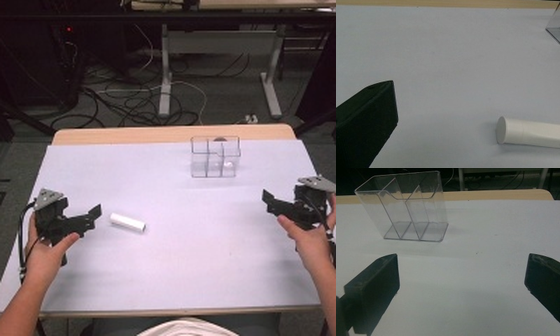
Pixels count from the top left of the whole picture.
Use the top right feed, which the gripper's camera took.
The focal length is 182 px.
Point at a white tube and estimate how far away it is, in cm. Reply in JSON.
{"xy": [538, 133], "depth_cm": 18.4}
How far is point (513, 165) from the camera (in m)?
0.18
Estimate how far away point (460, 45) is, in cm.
29.0
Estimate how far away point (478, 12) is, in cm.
37.5
